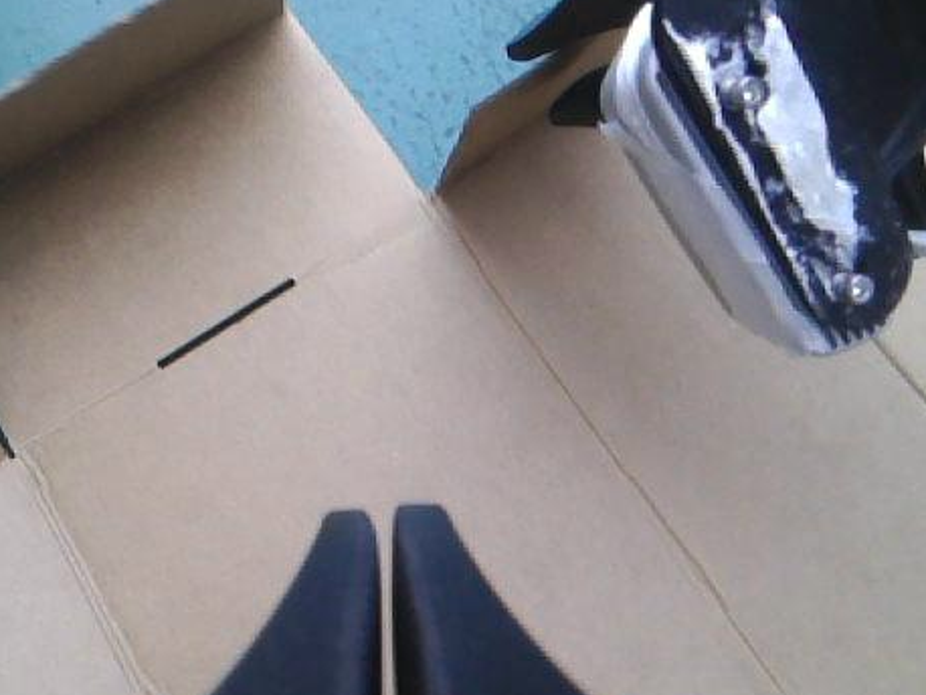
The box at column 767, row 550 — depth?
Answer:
~342 mm
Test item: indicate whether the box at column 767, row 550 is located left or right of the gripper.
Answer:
right
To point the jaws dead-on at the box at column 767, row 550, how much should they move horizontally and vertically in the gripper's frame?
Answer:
right by 134 mm, down by 123 mm
